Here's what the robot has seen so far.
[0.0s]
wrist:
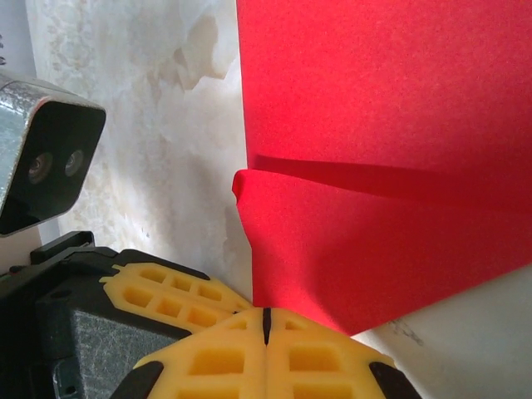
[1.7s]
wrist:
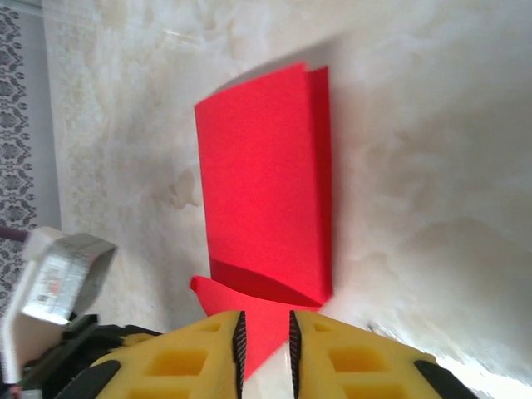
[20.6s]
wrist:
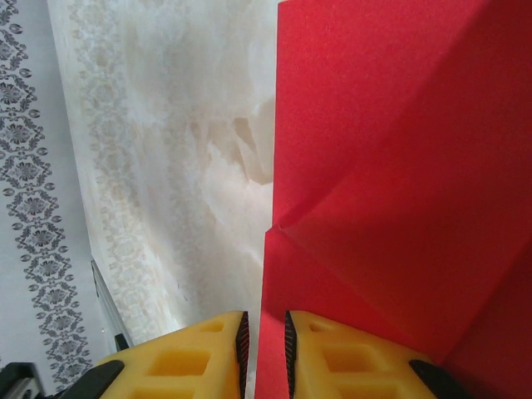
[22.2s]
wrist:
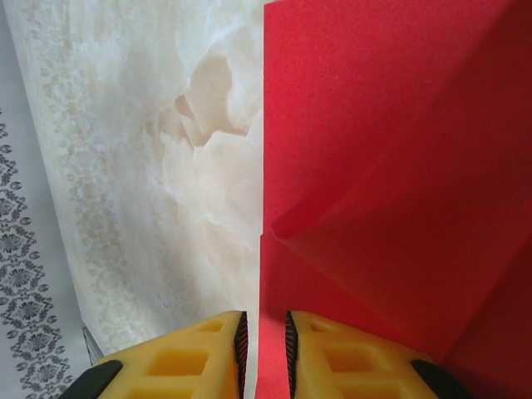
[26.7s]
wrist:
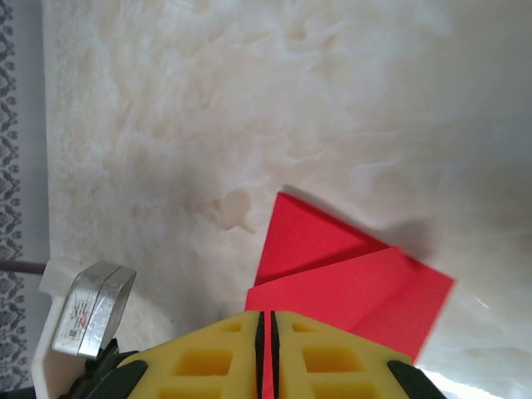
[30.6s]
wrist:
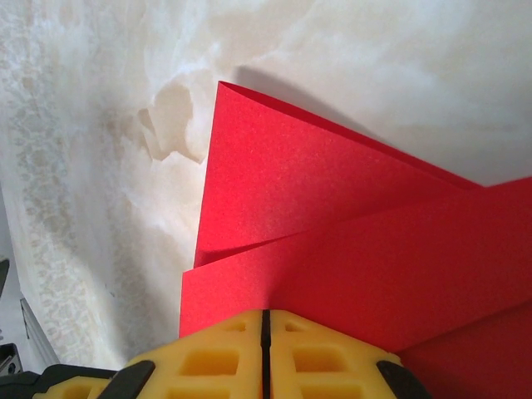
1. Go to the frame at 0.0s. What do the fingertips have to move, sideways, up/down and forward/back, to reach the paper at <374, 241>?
Right: 27 mm, up: 27 mm and forward: 3 mm.
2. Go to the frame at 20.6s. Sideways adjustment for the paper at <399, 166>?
Right: 24 mm.
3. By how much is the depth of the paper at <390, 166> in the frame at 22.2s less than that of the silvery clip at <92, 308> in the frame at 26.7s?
104 mm.
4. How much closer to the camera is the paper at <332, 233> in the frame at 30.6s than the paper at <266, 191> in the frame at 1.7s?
86 mm.
